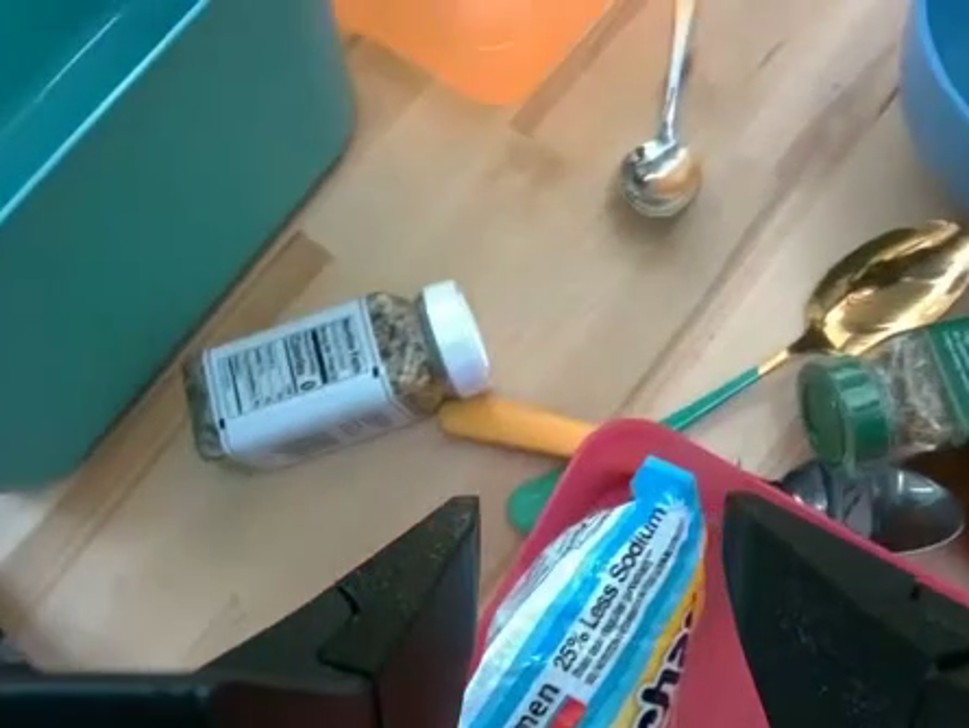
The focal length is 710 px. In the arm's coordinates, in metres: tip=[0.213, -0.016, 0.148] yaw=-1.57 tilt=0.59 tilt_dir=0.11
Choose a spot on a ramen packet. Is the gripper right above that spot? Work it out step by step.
Ramen packet: pixel (584, 633)
Where the gripper would land: (599, 538)
Gap right in the picture ≈ -0.004 m
Gap up in the picture ≈ -0.022 m
Picture right, in the arm's axes = (cos(yaw), sin(yaw)) = (cos(-1.57), sin(-1.57)) = (0.001, -1.000)
Picture up, in the arm's axes = (-sin(yaw), cos(yaw)) = (1.000, 0.001)
Move = gap right · picture right + gap up · picture up = -0.004 · (0.001, -1.000) + (-0.022) · (1.000, 0.001) = (-0.022, 0.004) m
Target = tip + move = (0.213, -0.016) + (-0.022, 0.004) = (0.191, -0.012) m
Distance to move = √((-0.022)² + 0.004²) = 0.022 m
Lined up (within 0.02 m)? 0.022 ≥ 0.02, so no
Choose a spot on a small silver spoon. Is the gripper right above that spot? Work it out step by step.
Small silver spoon: pixel (665, 151)
Where the gripper would land: (599, 538)
Gap right in the picture ≈ 0.032 m
Gap up in the picture ≈ 0.162 m
Picture right, in the arm's axes = (cos(yaw), sin(yaw)) = (cos(-1.57), sin(-1.57)) = (0.001, -1.000)
Picture up, in the arm's axes = (-sin(yaw), cos(yaw)) = (1.000, 0.001)
Move = gap right · picture right + gap up · picture up = 0.032 · (0.001, -1.000) + 0.162 · (1.000, 0.001) = (0.162, -0.032) m
Target = tip + move = (0.213, -0.016) + (0.162, -0.032) = (0.375, -0.048) m
Distance to move = √(0.162² + (-0.032)²) = 0.165 m
Lined up (within 0.02 m)? 0.165 ≥ 0.02, so no
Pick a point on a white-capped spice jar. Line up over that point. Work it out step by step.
White-capped spice jar: pixel (334, 375)
Where the gripper would land: (599, 538)
Gap right in the picture ≈ -0.092 m
Gap up in the picture ≈ 0.060 m
Picture right, in the arm's axes = (cos(yaw), sin(yaw)) = (cos(-1.57), sin(-1.57)) = (0.001, -1.000)
Picture up, in the arm's axes = (-sin(yaw), cos(yaw)) = (1.000, 0.001)
Move = gap right · picture right + gap up · picture up = -0.092 · (0.001, -1.000) + 0.060 · (1.000, 0.001) = (0.060, 0.092) m
Target = tip + move = (0.213, -0.016) + (0.060, 0.092) = (0.273, 0.076) m
Distance to move = √(0.060² + 0.092²) = 0.110 m
Lined up already (within 0.02 m)? 0.110 ≥ 0.02, so no
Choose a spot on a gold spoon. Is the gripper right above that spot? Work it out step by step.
Gold spoon: pixel (880, 284)
Where the gripper would land: (599, 538)
Gap right in the picture ≈ 0.107 m
Gap up in the picture ≈ 0.095 m
Picture right, in the arm's axes = (cos(yaw), sin(yaw)) = (cos(-1.57), sin(-1.57)) = (0.001, -1.000)
Picture up, in the arm's axes = (-sin(yaw), cos(yaw)) = (1.000, 0.001)
Move = gap right · picture right + gap up · picture up = 0.107 · (0.001, -1.000) + 0.095 · (1.000, 0.001) = (0.095, -0.107) m
Target = tip + move = (0.213, -0.016) + (0.095, -0.107) = (0.308, -0.123) m
Distance to move = √(0.095² + (-0.107)²) = 0.143 m
Lined up (within 0.02 m)? 0.143 ≥ 0.02, so no
